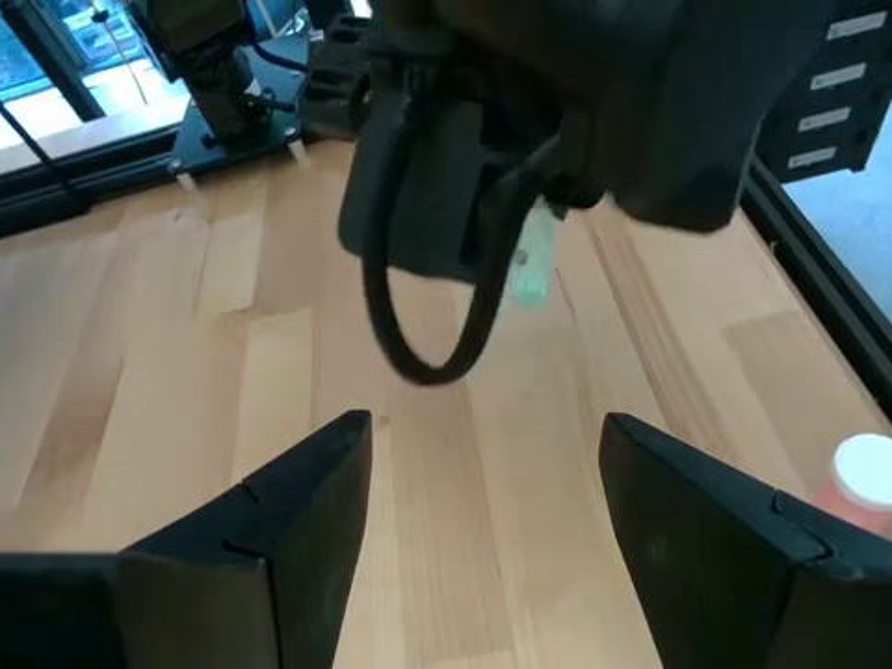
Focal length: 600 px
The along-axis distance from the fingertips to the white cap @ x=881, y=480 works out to 78 millimeters.
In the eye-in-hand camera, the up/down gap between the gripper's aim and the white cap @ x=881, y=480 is 59 millimeters down.
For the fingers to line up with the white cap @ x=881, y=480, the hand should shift 142 millimeters to the right.
